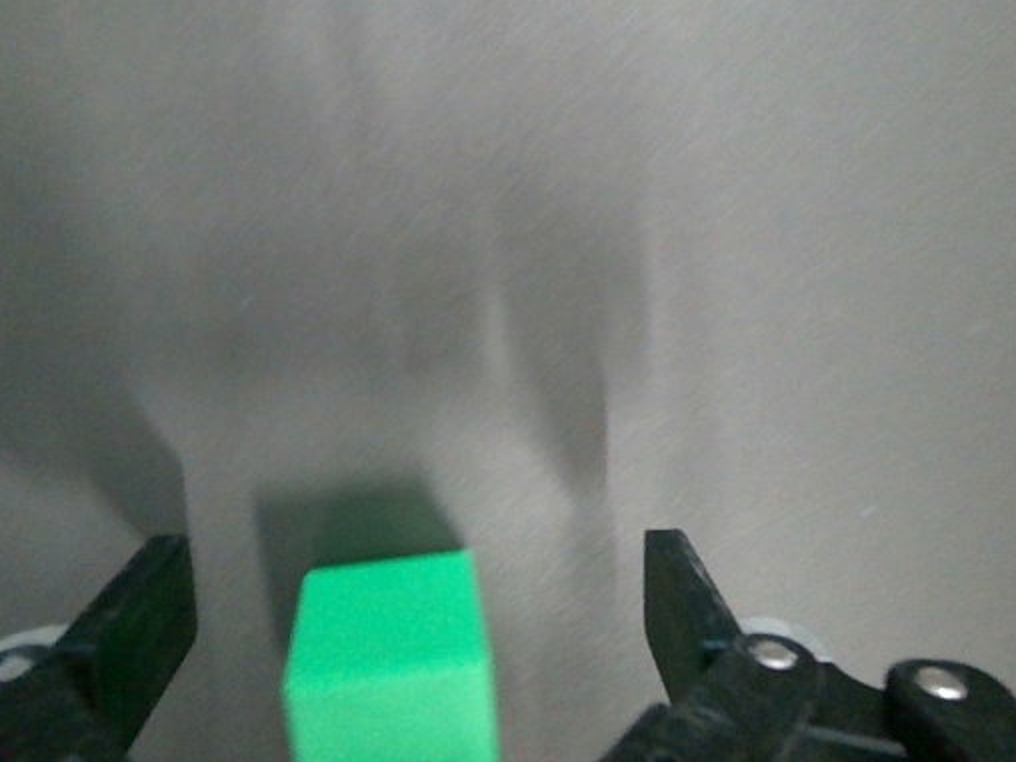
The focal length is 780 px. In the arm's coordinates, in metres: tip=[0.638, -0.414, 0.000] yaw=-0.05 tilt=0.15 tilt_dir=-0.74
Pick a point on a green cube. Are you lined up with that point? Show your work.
Green cube: at (391, 677)
Where the gripper would land: (421, 583)
Offset right in the image ~ -0.007 m
Offset up in the image ~ 0.002 m
Image right, in the arm's axes = (cos(yaw), sin(yaw)) = (cos(-0.05), sin(-0.05)) = (0.999, -0.050)
Image up, in the arm's axes = (-sin(yaw), cos(yaw)) = (0.050, 0.999)
Move = offset right * image right + offset up * image up = -0.007 * (0.999, -0.050) + 0.002 * (0.050, 0.999) = (-0.007, 0.002) m
New position = tip + move = (0.638, -0.414) + (-0.007, 0.002) = (0.631, -0.412) m
Length of the move = sqrt((-0.007)**2 + 0.002**2) = 0.007 m
Lined up (within 0.02 m)? 0.007 < 0.02, so yes
